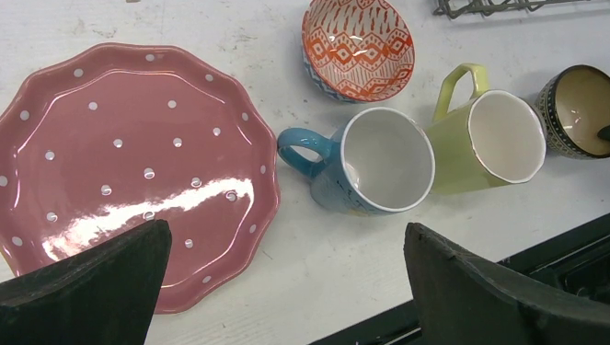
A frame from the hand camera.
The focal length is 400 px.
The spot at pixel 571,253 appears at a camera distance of 49.3 centimeters.
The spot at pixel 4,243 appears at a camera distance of 24.4 centimeters.
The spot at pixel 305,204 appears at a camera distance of 38.1 centimeters.
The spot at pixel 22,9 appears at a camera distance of 33.1 centimeters.
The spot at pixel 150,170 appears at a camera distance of 29.1 centimeters.
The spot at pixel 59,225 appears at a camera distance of 26.5 centimeters.
